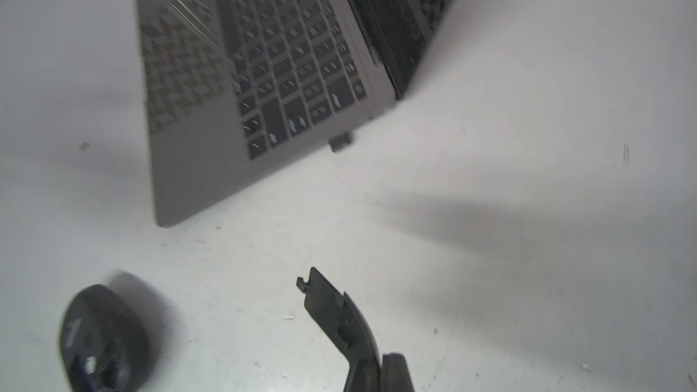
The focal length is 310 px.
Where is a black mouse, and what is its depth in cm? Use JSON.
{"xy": [99, 348], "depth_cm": 20.4}
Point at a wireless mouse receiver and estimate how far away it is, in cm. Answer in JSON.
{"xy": [340, 141], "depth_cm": 20.6}
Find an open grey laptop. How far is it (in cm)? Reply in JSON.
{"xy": [199, 97], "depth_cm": 25.0}
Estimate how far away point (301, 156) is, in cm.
21.2
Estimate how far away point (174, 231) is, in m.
0.237
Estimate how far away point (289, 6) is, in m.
0.238
